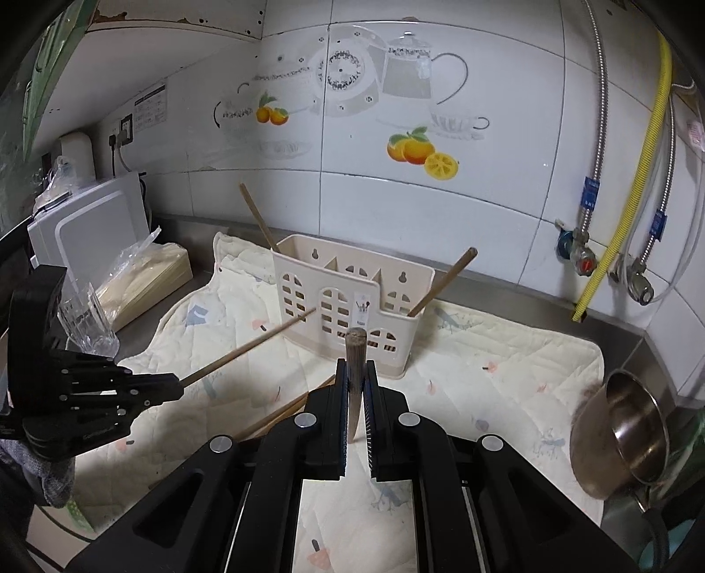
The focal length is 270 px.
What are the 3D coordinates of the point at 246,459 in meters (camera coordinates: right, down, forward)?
(-0.030, 0.046, 0.064)

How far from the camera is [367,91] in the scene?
0.951 ft

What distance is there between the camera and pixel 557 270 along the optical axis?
0.322 m

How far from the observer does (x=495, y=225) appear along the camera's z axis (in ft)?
1.089

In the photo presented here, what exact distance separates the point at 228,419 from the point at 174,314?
0.747 ft

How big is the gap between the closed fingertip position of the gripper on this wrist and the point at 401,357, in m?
0.213

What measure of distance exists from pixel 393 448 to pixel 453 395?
11.88 inches

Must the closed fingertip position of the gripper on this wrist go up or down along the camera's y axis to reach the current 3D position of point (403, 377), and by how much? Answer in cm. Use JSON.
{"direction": "down", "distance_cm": 7.0}

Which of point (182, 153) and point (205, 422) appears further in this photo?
point (182, 153)

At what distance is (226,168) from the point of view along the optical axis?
0.432 meters

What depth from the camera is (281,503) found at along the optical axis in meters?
0.045

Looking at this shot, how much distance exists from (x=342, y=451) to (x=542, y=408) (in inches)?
15.00

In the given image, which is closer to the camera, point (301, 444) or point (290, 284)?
point (301, 444)

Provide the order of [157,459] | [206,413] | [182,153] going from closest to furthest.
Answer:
[157,459]
[206,413]
[182,153]

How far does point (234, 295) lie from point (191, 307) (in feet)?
0.277

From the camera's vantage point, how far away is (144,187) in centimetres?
46.8

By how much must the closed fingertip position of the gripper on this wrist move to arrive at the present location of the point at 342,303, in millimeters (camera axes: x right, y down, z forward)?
(-11, -33, 178)

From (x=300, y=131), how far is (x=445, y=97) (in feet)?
0.717

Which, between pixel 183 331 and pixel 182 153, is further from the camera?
pixel 182 153

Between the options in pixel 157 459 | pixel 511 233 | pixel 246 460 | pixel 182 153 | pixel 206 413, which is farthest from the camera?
pixel 182 153

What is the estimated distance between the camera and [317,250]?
36.1cm

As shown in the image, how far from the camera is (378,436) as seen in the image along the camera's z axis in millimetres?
74

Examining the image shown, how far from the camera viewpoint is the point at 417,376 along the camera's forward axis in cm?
35.6

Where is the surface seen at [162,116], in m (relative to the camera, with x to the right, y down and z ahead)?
(-0.433, -0.421, 0.400)

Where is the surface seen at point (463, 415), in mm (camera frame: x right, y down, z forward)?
(142, 148, 303)

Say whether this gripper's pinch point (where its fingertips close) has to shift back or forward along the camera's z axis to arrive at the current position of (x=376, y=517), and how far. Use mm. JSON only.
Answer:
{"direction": "forward", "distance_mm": 72}

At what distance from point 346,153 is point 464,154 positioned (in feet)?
0.541
